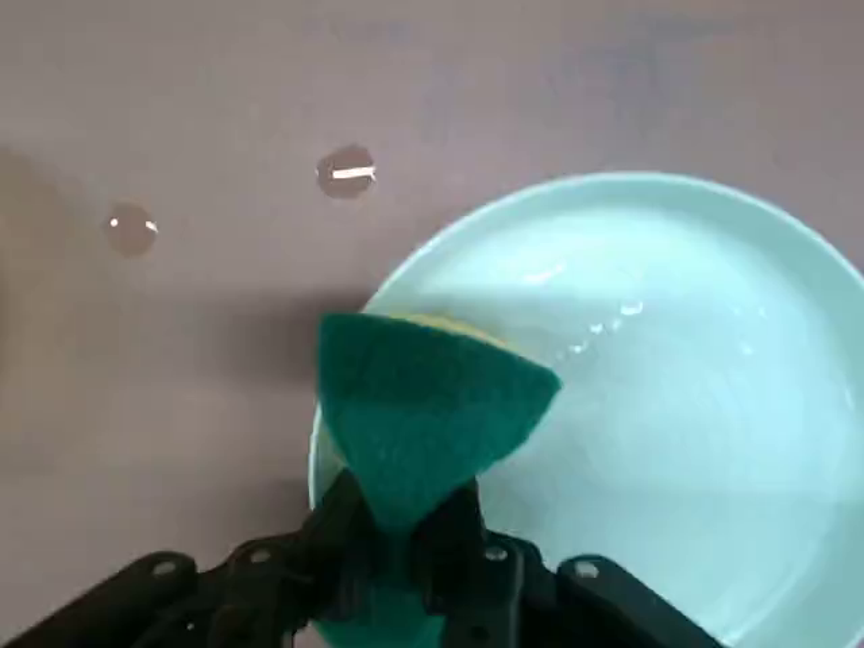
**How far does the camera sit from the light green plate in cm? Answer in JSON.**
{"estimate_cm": 17.2}

